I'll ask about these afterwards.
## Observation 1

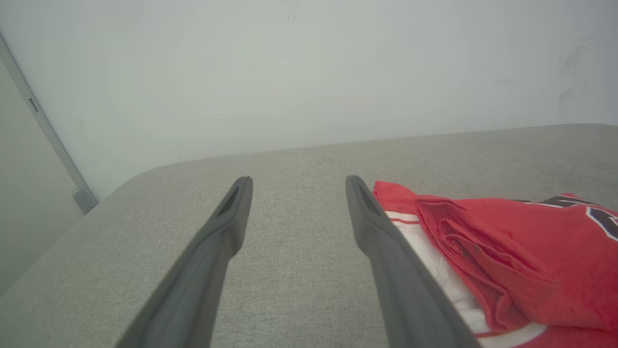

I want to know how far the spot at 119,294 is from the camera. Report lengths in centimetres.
23.0 centimeters.

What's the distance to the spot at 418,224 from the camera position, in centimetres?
24.3 centimeters.

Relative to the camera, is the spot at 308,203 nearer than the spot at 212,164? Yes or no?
Yes.

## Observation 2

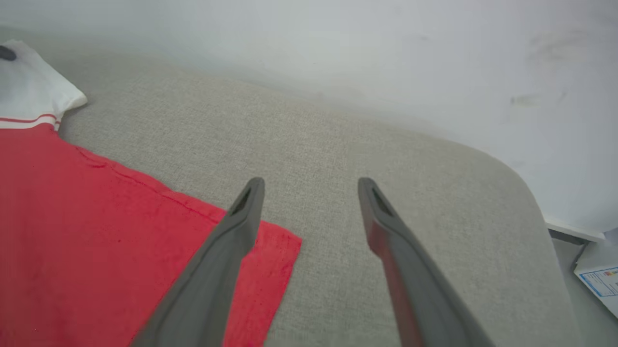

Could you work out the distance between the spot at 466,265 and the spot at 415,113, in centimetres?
32.7 centimeters.

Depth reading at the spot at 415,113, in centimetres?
47.1 centimeters.

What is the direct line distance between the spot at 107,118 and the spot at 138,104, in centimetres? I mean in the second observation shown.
3.7 centimeters.

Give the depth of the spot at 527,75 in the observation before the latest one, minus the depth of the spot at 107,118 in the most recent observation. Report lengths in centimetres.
34.2 centimeters.

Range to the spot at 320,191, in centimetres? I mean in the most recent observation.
24.6 centimeters.

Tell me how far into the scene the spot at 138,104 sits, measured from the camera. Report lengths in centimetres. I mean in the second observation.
28.5 centimeters.

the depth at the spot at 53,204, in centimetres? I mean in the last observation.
19.7 centimeters.

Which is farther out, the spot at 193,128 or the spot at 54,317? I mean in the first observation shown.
The spot at 193,128.

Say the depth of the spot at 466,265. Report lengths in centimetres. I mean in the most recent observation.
22.5 centimeters.

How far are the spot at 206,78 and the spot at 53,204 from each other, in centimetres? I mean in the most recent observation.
23.7 centimeters.

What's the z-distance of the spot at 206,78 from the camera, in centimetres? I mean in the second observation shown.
34.9 centimeters.

